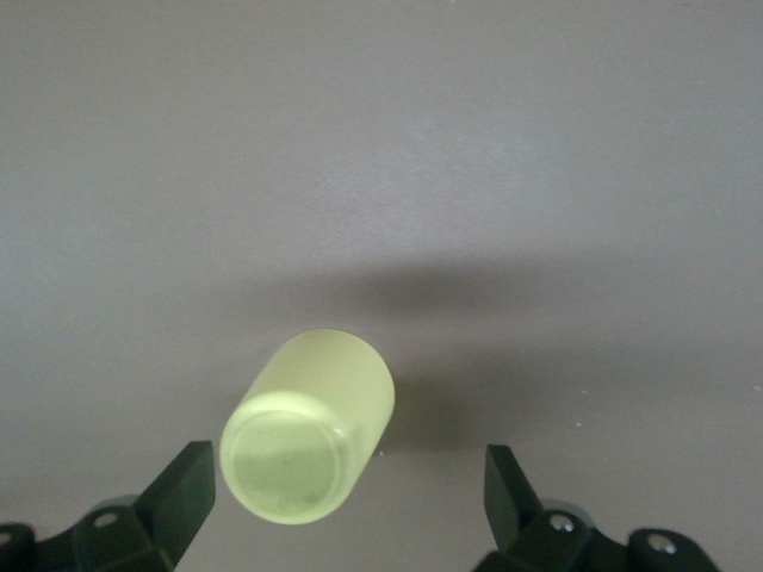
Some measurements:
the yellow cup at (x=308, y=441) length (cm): 10.0
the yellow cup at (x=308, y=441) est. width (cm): 5.9
